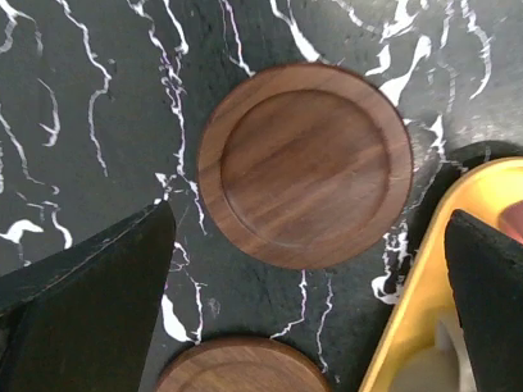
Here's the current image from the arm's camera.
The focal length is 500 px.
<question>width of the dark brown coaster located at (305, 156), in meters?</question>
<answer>0.088</answer>
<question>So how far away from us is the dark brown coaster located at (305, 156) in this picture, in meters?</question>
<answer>0.208</answer>
